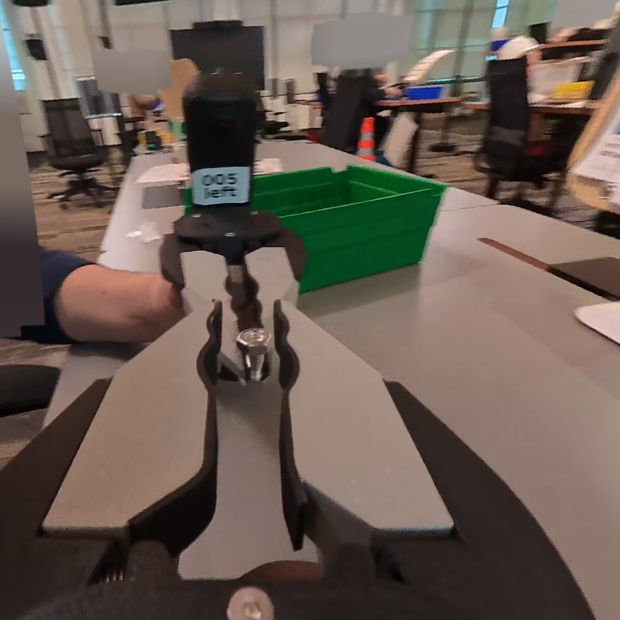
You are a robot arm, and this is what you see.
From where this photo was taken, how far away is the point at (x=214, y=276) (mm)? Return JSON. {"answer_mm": 214}
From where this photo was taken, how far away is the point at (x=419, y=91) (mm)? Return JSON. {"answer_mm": 4414}
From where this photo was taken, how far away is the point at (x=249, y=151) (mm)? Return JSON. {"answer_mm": 262}
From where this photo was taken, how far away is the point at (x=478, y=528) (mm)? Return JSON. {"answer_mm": 66}
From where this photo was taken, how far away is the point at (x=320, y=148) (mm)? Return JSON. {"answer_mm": 1612}
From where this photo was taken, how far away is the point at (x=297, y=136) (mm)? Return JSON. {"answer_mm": 4160}
